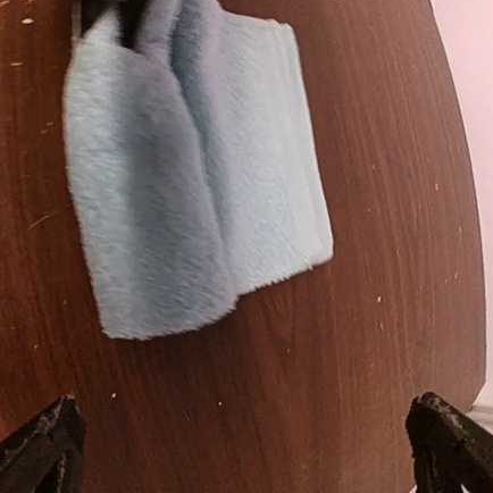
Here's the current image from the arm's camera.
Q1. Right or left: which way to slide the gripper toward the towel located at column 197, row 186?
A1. Looks like left.

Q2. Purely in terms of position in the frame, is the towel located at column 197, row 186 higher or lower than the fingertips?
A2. The towel located at column 197, row 186 is higher in the frame.

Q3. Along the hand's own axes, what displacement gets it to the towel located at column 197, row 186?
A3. Shift 1.8 centimetres to the left, 4.1 centimetres up and 7.0 centimetres forward.

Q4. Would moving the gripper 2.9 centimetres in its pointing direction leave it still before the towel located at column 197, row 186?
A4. Yes

